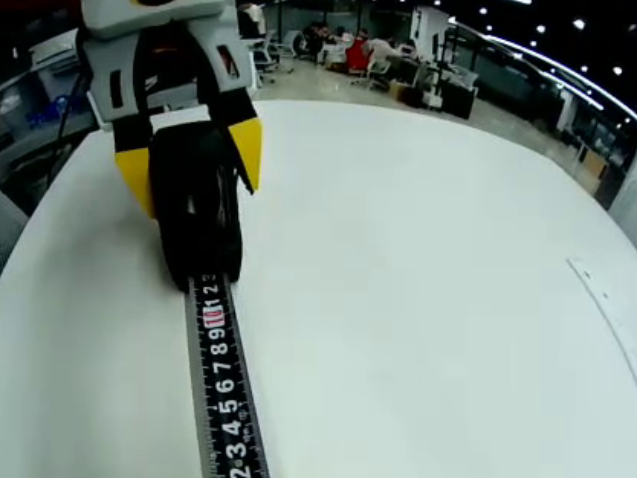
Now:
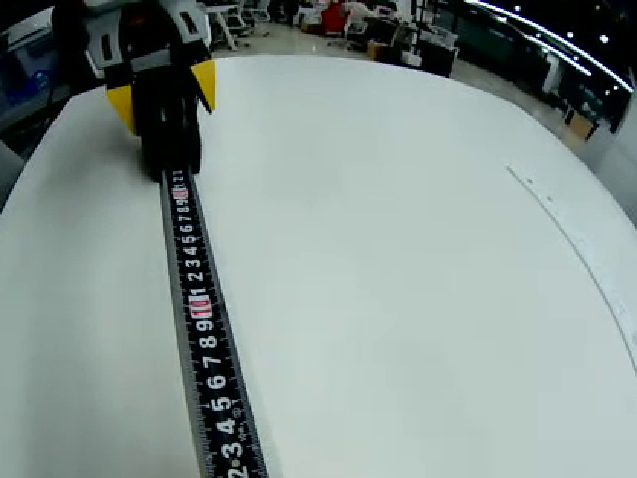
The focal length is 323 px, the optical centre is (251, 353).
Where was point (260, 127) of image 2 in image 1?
[309, 208]
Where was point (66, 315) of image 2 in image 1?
out of view
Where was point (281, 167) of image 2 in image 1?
[341, 279]
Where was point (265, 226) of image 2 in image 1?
[325, 386]
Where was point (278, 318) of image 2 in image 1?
out of view
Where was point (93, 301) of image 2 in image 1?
[104, 476]
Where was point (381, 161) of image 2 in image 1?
[452, 267]
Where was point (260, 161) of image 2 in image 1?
[314, 267]
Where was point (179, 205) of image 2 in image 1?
[213, 346]
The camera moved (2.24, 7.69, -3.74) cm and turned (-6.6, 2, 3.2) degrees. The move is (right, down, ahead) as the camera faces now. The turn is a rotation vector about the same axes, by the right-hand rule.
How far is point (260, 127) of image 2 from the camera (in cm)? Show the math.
Same point in image 1: (309, 208)
Lens distortion: too large to triangulate
Depth ≈ 26.0 cm
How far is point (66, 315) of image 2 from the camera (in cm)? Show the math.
Same point in image 1: out of view, so can't triangulate
Depth ≈ 17.1 cm
